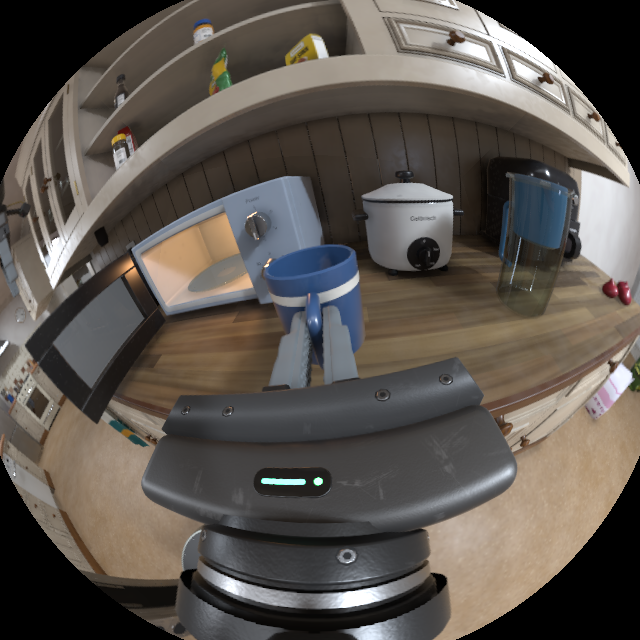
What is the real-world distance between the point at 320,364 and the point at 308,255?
0.115 metres

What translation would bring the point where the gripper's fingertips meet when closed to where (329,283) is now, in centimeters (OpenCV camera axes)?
(0.8, -2.6, -0.8)

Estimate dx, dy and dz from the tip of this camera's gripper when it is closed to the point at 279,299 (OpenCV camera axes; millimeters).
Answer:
(-30, -16, 6)

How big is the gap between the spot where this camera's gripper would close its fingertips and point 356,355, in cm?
14.0

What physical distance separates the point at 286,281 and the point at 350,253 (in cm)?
6.3

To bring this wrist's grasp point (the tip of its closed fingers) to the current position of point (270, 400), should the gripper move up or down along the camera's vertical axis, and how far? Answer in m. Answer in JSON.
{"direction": "down", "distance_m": 0.026}

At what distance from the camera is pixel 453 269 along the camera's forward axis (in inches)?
15.70

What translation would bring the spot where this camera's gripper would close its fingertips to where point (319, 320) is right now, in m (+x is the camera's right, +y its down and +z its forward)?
(0.001, 0.000, -0.024)

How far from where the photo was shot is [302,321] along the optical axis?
0.135m

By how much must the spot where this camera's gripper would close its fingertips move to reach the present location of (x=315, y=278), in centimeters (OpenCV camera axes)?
(-0.2, -2.9, -1.2)

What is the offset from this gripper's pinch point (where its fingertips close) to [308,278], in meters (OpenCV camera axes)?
(-0.006, -0.029, -0.013)

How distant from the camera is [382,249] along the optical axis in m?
0.404

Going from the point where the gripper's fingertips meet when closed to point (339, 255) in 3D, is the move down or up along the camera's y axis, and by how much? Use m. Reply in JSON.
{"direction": "up", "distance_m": 0.062}

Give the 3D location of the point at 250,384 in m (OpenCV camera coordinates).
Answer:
(-0.096, 0.089, 0.270)

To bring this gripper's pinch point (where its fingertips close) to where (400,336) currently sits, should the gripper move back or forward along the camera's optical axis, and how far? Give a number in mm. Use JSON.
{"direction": "forward", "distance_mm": 131}

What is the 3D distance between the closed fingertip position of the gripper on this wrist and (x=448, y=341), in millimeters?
209

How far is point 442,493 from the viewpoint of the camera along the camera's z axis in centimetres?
2.7

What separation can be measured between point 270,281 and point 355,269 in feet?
0.219

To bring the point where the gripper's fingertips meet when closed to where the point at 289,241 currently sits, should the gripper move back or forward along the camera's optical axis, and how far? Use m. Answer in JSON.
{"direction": "forward", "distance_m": 0.170}

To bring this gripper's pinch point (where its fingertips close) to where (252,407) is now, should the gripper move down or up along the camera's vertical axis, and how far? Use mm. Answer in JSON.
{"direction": "down", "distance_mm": 28}
